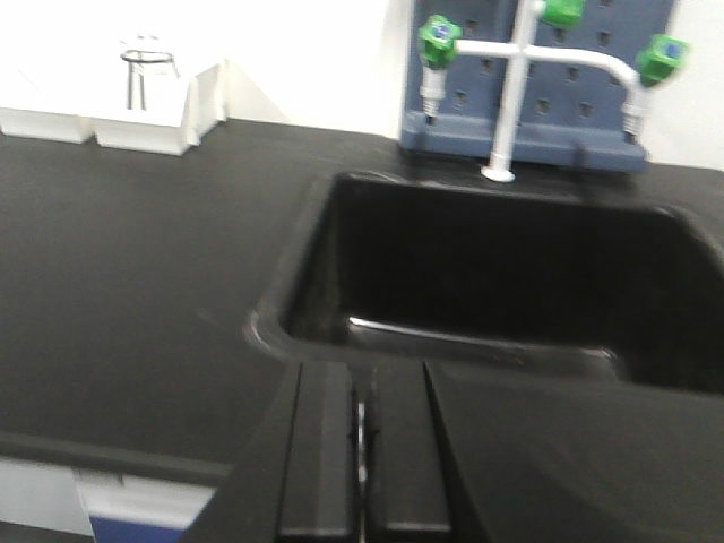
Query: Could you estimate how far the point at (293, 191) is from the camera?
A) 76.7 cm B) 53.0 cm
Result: A
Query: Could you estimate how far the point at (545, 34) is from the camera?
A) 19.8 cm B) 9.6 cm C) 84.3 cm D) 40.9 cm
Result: C
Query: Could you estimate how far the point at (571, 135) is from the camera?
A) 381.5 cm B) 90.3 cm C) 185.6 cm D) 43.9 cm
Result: B
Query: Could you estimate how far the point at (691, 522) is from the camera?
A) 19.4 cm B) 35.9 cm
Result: B
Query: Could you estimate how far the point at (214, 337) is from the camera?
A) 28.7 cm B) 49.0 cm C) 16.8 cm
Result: B
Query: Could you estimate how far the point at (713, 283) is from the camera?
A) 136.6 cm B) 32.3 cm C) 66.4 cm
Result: C
